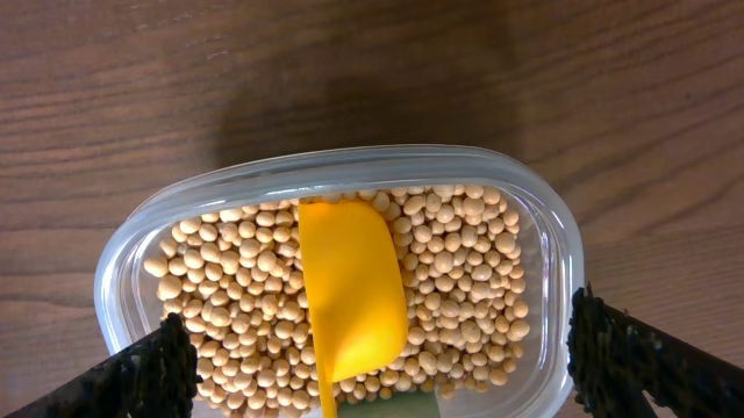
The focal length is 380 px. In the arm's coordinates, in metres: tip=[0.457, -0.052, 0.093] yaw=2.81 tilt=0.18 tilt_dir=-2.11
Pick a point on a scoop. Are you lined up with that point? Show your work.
Scoop: pixel (350, 261)
Spot straight below the gripper: (364, 280)
Gap right in the image ~ -0.004 m
Gap up in the image ~ 0.007 m
Image right, in the arm's axes = (cos(yaw), sin(yaw)) = (cos(2.81), sin(2.81)) = (-0.946, 0.326)
Image up, in the arm's axes = (-sin(yaw), cos(yaw)) = (-0.326, -0.946)
Move = gap right * image right + gap up * image up = -0.004 * (-0.946, 0.326) + 0.007 * (-0.326, -0.946) = (0.002, -0.008) m
Goal = tip + move = (0.457, -0.052) + (0.002, -0.008) = (0.459, -0.060) m
Distance to move = sqrt(0.002**2 + (-0.008)**2) = 0.008 m
Lined up (within 0.02 m)? 0.008 < 0.02, so yes
